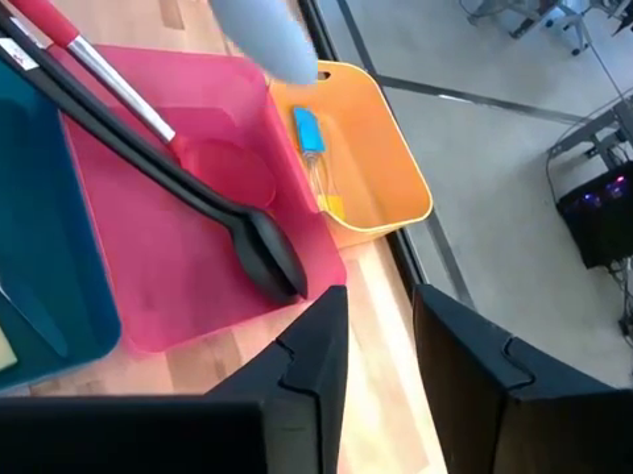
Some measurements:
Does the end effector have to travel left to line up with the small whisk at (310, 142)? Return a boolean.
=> True
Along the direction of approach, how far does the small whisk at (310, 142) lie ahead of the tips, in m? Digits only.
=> 0.399
